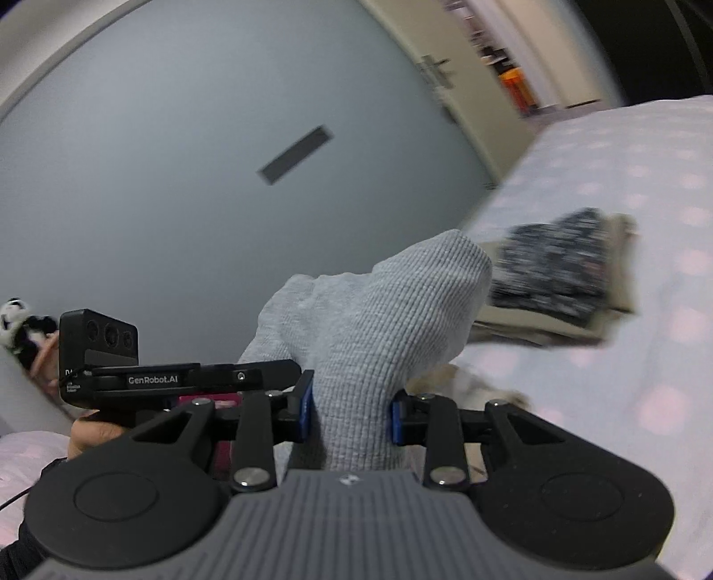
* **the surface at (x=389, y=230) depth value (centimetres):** 171.5
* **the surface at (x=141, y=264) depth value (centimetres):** 123.2
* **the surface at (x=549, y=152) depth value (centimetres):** 98.8
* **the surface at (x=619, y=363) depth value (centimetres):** 36.2
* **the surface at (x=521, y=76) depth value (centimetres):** 249.8
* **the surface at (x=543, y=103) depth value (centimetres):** 253.6
